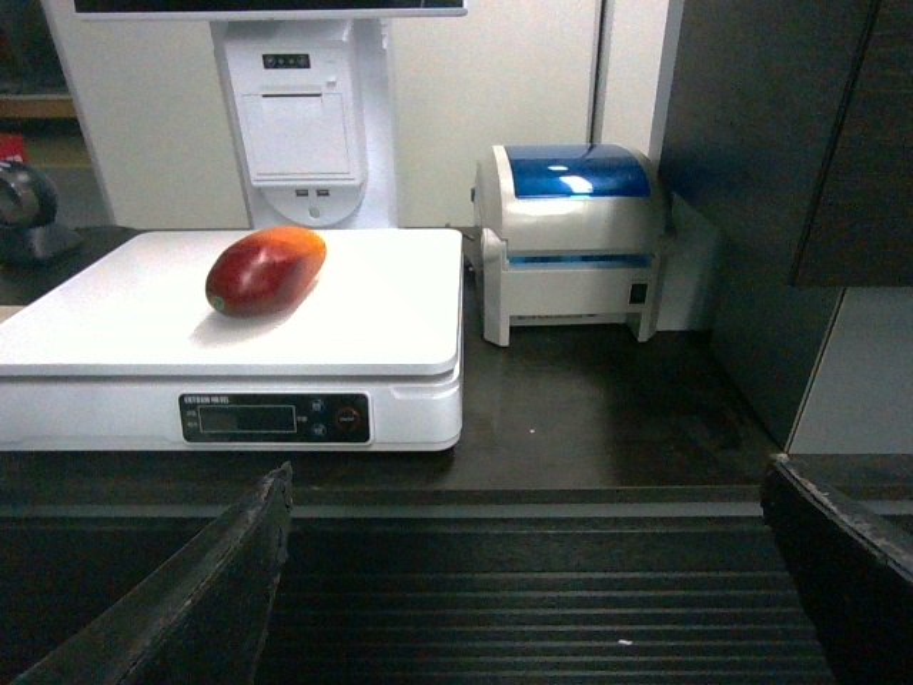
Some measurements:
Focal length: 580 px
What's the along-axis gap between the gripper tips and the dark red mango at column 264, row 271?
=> About 304 millimeters
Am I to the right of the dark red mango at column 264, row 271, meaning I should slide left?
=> Yes
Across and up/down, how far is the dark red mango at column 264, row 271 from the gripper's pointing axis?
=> 159 millimeters left, 84 millimeters down
